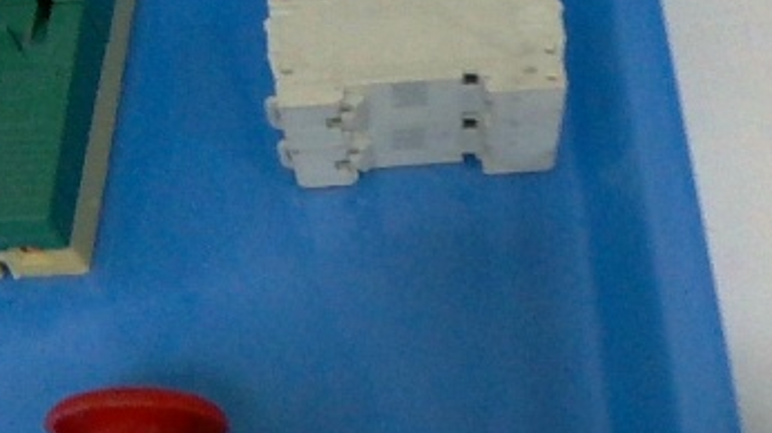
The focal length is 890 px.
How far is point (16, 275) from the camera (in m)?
0.232
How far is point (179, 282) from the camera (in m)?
0.236
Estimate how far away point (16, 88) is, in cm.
22.4
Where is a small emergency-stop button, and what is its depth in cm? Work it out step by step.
Location: (139, 425)
Opposite edges: (48, 415), (226, 419)
Span in the image = sqrt((226 - 48)**2 + (419 - 415)**2) = 178 px
Real span ~ 3.6 cm
Depth = focal length * real span / span in the image = 890 * 3.6 / 178 = 18.0 cm
